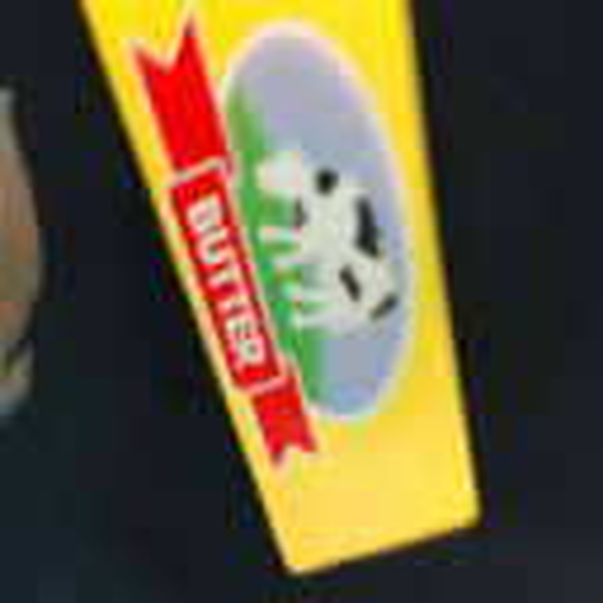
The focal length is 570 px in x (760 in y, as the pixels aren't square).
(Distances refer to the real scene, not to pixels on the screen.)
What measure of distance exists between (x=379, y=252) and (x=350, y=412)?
0.78 inches

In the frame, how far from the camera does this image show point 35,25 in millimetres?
89

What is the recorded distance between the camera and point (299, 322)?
0.08 meters

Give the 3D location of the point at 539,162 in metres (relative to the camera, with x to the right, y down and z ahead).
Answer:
(0.039, -0.018, 0.095)

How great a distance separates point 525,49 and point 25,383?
10.0 cm

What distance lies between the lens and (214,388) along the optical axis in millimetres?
115

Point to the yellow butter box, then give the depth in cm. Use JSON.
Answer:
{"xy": [294, 285], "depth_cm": 7.7}

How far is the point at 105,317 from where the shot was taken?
0.358ft

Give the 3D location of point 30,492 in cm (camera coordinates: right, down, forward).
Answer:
(-5.8, 3.0, 12.4)

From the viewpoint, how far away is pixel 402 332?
0.08 meters

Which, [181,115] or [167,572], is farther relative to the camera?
[167,572]

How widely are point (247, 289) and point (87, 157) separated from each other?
1.54 inches

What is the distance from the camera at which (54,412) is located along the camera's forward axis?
117mm

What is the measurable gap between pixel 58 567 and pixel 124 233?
66mm

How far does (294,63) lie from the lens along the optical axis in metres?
0.07

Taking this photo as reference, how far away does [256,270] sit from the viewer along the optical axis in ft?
0.25

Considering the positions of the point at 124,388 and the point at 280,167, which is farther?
the point at 124,388

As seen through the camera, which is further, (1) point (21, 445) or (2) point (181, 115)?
(1) point (21, 445)
